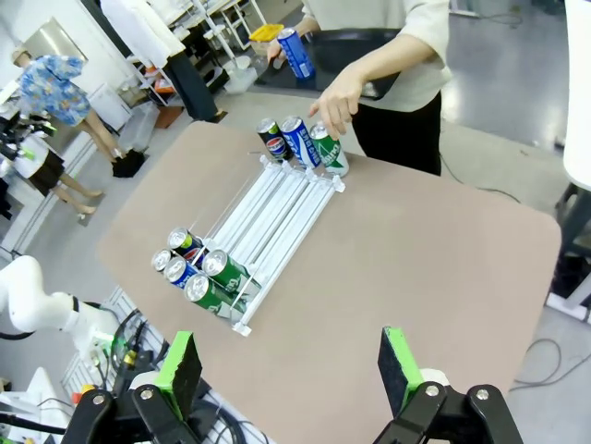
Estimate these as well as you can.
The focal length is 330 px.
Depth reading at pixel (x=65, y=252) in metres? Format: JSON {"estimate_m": 2.91}
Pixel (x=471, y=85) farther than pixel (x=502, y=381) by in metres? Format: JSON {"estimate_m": 1.51}
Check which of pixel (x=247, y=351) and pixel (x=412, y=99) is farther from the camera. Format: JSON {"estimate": "pixel (x=412, y=99)"}
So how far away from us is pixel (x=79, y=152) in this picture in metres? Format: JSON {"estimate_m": 3.67}
